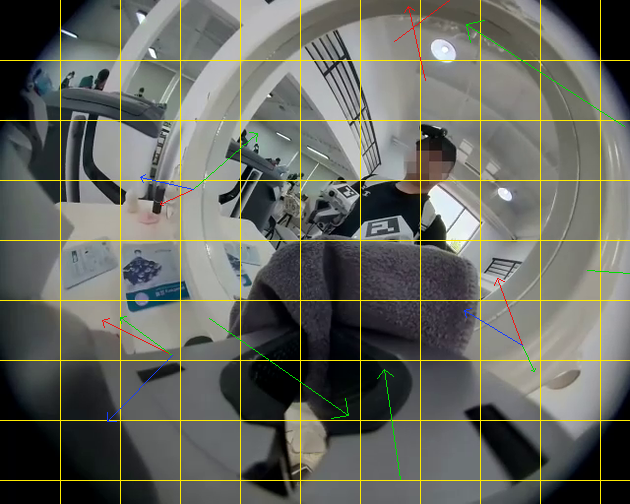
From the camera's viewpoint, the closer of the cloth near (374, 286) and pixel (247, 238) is the cloth near (374, 286).
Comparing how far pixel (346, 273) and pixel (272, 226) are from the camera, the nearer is pixel (346, 273).
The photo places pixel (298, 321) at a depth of 4 inches.
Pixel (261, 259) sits 23 inches from the camera.
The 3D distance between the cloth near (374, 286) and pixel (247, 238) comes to 26 inches.
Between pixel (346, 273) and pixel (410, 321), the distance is 2 inches.
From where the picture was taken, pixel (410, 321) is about 3 inches away.
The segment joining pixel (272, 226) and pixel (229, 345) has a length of 72 inches.
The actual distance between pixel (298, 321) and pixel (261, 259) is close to 22 inches.
